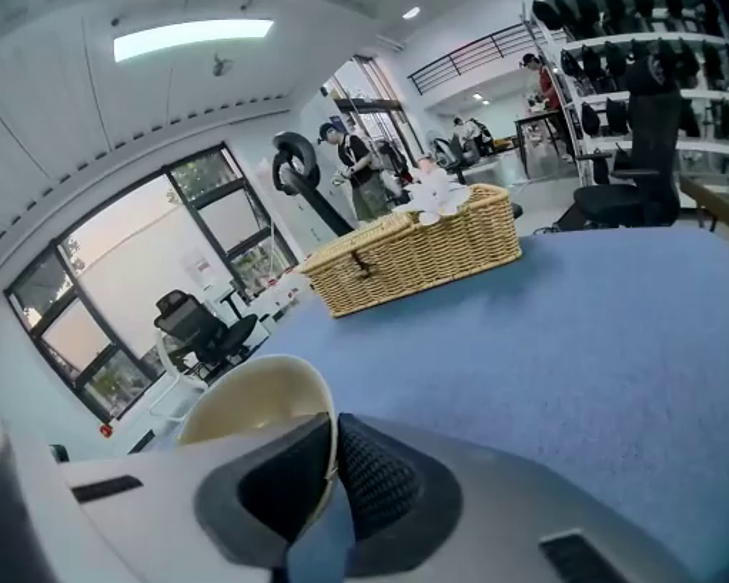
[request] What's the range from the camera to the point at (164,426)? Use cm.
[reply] 86.4 cm.
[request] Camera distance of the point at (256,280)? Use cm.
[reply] 291.7 cm.
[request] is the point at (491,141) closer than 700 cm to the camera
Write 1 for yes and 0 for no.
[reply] 1
